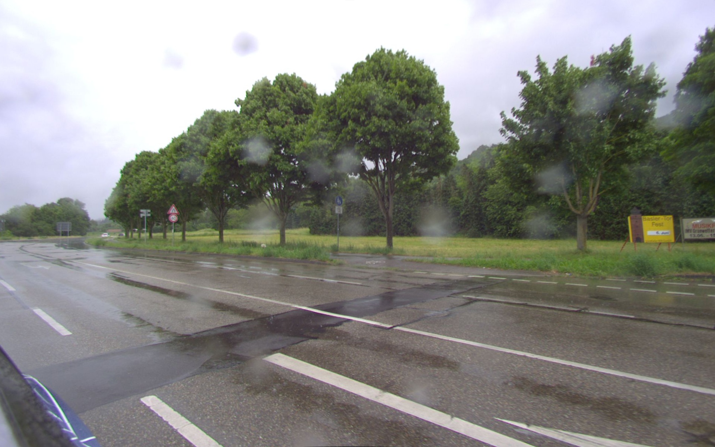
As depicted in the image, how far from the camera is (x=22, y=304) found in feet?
25.1

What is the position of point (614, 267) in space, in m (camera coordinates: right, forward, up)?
(8.37, 11.86, -1.41)

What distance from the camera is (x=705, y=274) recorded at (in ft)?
35.9

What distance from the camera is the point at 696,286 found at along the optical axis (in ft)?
35.6

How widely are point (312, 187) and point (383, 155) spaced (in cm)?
749

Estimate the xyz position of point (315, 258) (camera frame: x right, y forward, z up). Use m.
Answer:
(-1.67, 17.25, -1.63)

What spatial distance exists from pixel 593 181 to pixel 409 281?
36.0 feet

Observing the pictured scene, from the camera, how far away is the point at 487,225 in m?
45.4

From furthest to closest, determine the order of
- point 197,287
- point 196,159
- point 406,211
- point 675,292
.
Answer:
point 406,211, point 196,159, point 675,292, point 197,287

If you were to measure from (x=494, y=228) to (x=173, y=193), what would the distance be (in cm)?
3597

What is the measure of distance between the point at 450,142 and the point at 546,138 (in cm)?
431

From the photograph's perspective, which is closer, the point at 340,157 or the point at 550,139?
the point at 550,139

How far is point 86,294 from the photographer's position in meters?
8.86

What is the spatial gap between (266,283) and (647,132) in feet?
55.7

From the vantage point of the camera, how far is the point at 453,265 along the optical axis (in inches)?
578

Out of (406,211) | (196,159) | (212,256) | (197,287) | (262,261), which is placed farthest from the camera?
(406,211)

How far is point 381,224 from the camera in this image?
2320 inches

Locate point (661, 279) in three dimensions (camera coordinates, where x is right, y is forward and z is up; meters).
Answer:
(9.16, 10.97, -1.66)

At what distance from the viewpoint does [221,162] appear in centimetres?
2482

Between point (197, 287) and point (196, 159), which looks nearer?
point (197, 287)

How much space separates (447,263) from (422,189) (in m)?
8.55

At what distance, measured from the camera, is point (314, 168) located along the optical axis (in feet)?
77.8

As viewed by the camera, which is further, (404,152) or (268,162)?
(268,162)
